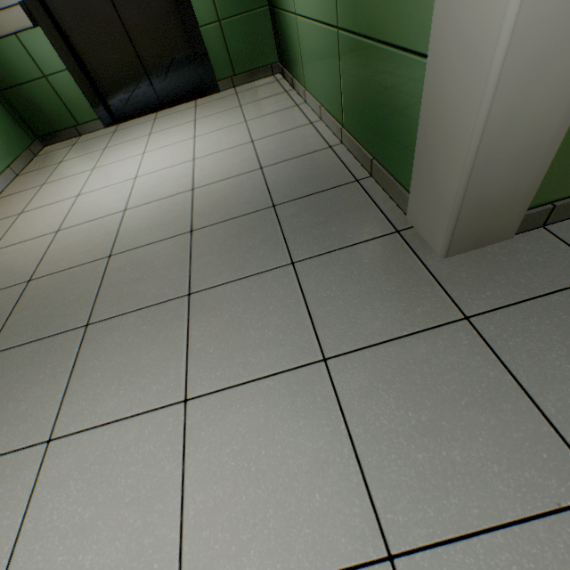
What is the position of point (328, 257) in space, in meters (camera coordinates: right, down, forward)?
(0.20, -0.12, 1.29)

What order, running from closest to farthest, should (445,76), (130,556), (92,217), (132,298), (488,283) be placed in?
(130,556)
(445,76)
(488,283)
(132,298)
(92,217)

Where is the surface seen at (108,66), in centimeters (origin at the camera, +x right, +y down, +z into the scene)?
(-201, -249, 324)

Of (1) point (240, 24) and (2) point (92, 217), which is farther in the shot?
(1) point (240, 24)

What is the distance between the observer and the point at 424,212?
3.84 ft

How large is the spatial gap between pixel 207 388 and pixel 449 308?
0.89m

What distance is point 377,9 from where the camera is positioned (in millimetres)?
1120

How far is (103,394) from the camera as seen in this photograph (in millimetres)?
1072

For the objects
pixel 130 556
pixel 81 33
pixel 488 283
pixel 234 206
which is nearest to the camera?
pixel 130 556

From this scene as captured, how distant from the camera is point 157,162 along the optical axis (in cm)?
246

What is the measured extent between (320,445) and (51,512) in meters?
0.82

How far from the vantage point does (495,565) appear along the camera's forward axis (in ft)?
1.97

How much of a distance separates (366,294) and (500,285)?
465 mm

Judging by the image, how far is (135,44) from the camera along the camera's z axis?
10.4ft

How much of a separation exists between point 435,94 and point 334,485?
1.19 metres

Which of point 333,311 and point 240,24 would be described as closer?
point 333,311

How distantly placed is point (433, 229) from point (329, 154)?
1.05 metres

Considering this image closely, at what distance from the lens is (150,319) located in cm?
127

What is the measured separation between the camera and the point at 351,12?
1.33 metres

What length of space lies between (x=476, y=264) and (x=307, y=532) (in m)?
1.05

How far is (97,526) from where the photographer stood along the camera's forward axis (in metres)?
0.80

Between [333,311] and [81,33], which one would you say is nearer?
[333,311]

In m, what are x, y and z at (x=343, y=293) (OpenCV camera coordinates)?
(0.23, 0.03, 1.14)
